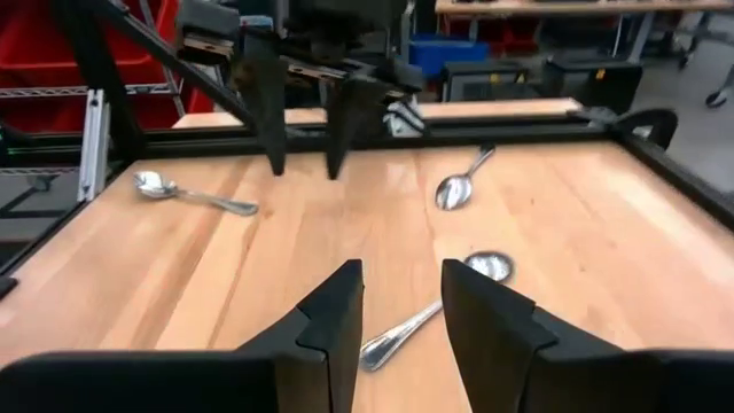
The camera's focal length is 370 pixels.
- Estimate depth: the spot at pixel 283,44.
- 250 mm.
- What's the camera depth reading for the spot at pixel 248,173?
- Its depth is about 508 mm.
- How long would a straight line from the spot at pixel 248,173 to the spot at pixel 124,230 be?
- Roughly 162 mm in a straight line.
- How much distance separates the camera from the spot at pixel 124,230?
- That's 412 mm.
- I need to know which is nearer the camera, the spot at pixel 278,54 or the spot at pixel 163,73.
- The spot at pixel 278,54 is in front.
